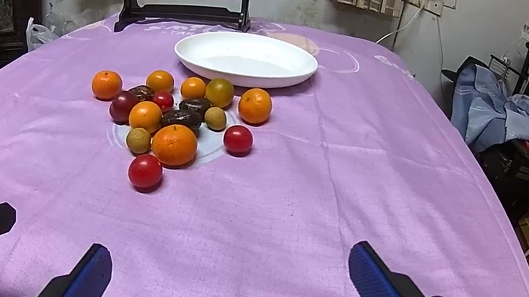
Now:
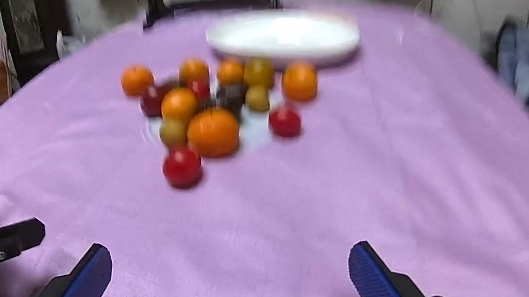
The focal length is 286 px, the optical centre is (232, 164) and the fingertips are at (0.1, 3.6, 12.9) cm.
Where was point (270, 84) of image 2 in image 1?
[229, 102]
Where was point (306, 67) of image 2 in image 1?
[263, 91]
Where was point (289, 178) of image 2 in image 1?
[237, 190]
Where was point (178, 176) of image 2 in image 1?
[141, 180]
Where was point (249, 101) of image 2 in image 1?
[208, 116]
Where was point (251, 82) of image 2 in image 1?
[212, 98]
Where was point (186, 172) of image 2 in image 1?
[148, 177]
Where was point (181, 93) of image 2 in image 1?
[149, 105]
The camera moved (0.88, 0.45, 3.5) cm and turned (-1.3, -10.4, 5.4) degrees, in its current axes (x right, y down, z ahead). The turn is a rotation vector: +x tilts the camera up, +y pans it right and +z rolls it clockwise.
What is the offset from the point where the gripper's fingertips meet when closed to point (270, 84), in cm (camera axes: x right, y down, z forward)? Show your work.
Match in image 1: (229, 102)
Lens distortion: too large to triangulate
Depth by eye ≈ 32.6 cm
Right of the camera ≈ 4.5 cm
Down from the camera ≈ -9.5 cm
Offset = (right, down, depth) − fingertips = (4.5, -9.5, 32.6) − (0.1, 3.6, 12.9) = (4.4, -13.1, 19.7) cm
Would closing now pinch that exact spot? no
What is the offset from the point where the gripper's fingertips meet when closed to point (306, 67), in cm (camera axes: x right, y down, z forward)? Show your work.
Match in image 1: (263, 91)
Lens distortion: too large to triangulate
Depth by eye ≈ 29.3 cm
Right of the camera ≈ 8.1 cm
Down from the camera ≈ -10.6 cm
Offset = (right, down, depth) − fingertips = (8.1, -10.6, 29.3) − (0.1, 3.6, 12.9) = (8.0, -14.2, 16.4) cm
Would closing now pinch that exact spot? no
